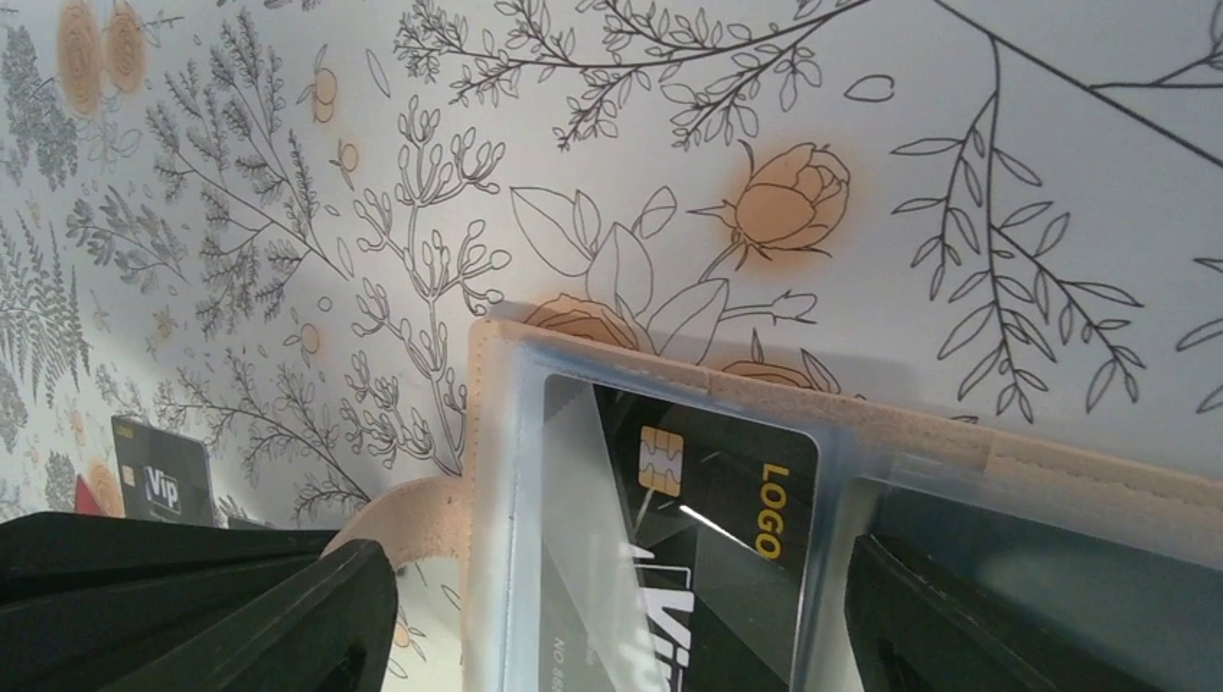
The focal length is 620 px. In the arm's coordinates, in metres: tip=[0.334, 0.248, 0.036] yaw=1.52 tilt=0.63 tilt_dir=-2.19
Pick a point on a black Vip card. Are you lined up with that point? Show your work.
Black Vip card: at (163, 460)
Where the gripper would land, going straight down: (666, 541)
Offset right in the picture ≈ -0.236 m
Offset up in the picture ≈ -0.026 m, ignoring height (the point only appears above the landing spot because of the viewpoint)
Picture right, in the arm's axes = (cos(yaw), sin(yaw)) = (cos(1.52), sin(1.52)) = (0.051, 0.999)
Picture up, in the arm's axes = (-sin(yaw), cos(yaw)) = (-0.999, 0.051)
Move = offset right × picture right + offset up × picture up = -0.236 × (0.051, 0.999) + (-0.026) × (-0.999, 0.051) = (0.014, -0.237) m
New position = tip + move = (0.334, 0.248) + (0.014, -0.237) = (0.348, 0.011) m
Length of the move = √(0.014² + (-0.237)²) = 0.237 m
Lined up (within 0.02 m)? 0.237 ≥ 0.02, so no
